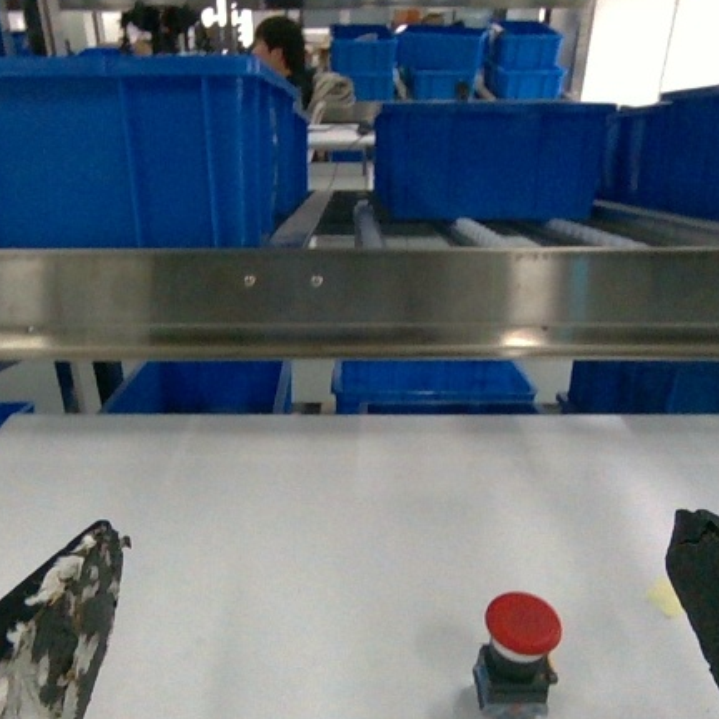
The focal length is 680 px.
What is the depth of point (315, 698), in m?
0.383
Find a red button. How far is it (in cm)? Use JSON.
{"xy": [521, 619], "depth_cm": 34.0}
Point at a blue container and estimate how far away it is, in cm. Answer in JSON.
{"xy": [488, 158], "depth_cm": 100.4}
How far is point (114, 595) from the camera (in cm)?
9.7
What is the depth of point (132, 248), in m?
0.557
